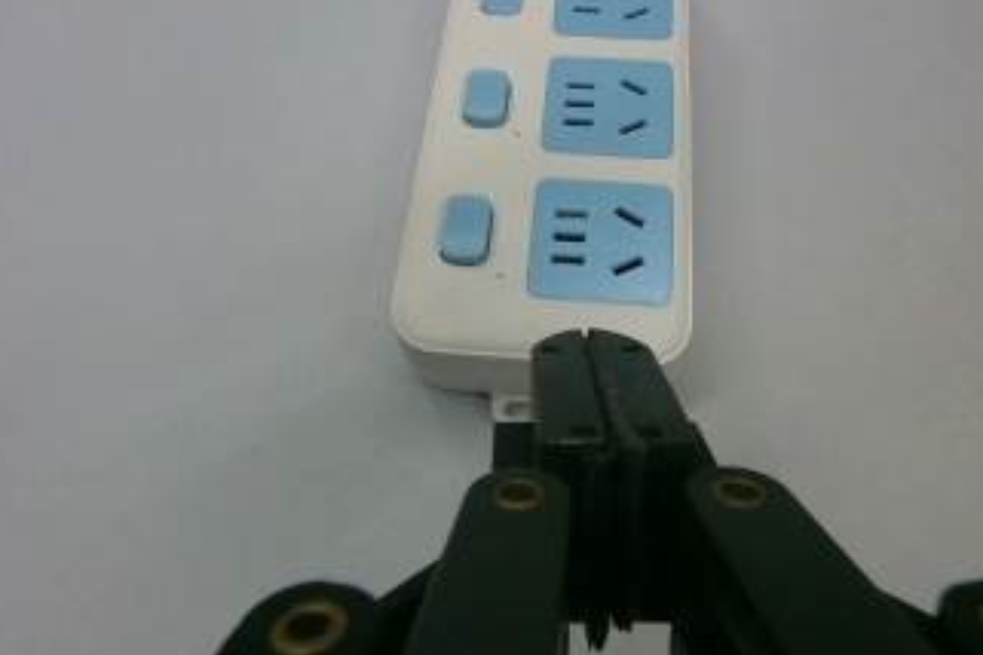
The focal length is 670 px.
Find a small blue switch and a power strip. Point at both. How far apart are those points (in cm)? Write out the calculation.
Small blue switch: at (467, 212), depth: about 16.5 cm
Power strip: at (549, 218), depth: about 16.5 cm
Difference in the image plane: about 2.1 cm
Depth difference = 16.5 - 16.5 = 0.0 cm
Straight-line distance = sqrt(difference in the image plane^2 + depth difference^2) = sqrt(2.1^2 + 0.0^2) = 2.1 cm
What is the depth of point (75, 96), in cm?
22.4
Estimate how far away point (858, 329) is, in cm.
18.6
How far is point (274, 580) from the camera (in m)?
0.16
